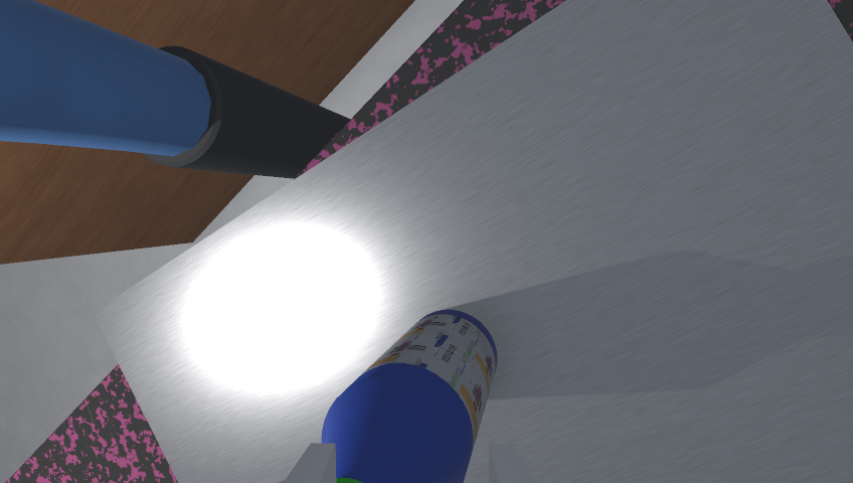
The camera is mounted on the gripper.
<question>For a straight-on approach to the spot at pixel (x=765, y=53), what lateral and vertical repositioning does the gripper need first, in millimeters?</question>
<answer>right 201 mm / up 166 mm</answer>
<question>What direction, left or right, puts the gripper in line with the spot at pixel (x=667, y=366)?</question>
<answer>right</answer>
<question>In the direction the fingers point, how far is the bottle ahead of the jaws, in millimeters?</question>
<answer>58 mm</answer>
<question>What side-to-side motion aligns the claw with the spot at pixel (x=527, y=341), in millimeters?</question>
<answer>right 71 mm</answer>
<question>At what distance from the camera does the spot at pixel (x=527, y=341) appear, in millimeters?</question>
<answer>322 mm</answer>
